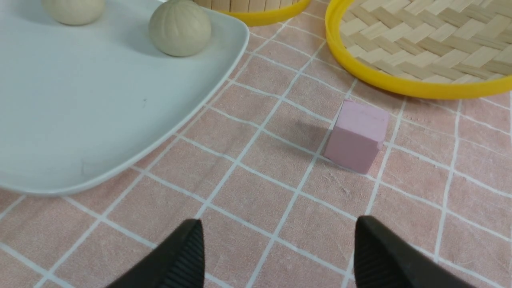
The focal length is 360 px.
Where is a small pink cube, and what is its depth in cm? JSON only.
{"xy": [358, 135], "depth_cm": 24.7}
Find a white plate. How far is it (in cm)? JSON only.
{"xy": [100, 96], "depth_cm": 27.9}
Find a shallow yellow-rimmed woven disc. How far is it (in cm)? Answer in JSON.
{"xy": [425, 48], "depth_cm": 37.1}
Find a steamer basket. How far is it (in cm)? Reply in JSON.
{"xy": [260, 12], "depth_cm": 38.0}
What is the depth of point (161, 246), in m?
0.096
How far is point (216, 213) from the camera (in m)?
0.229
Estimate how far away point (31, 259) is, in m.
0.195
